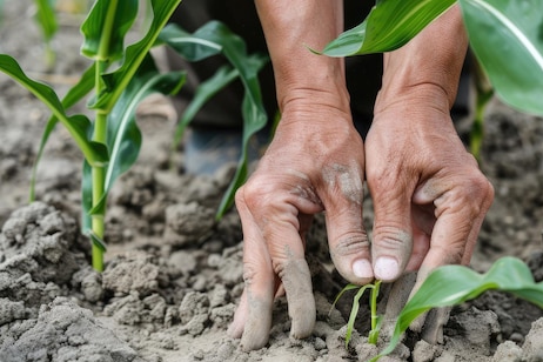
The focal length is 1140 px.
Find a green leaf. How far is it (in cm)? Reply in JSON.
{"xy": [523, 288], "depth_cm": 67.6}
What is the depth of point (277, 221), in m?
0.799
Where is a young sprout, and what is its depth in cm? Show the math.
Location: (356, 309)
Opposite edges: (362, 286), (369, 342)
Size in the image = √((369 − 362)² + (342 − 286)²) = 56 px
Physical size ≈ 3.9 cm
Distance = focal length × physical size ÷ size in the image = 1140 × 3.9 ÷ 56 = 79.4 cm
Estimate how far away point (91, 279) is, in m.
0.896
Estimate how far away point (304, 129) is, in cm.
83.2
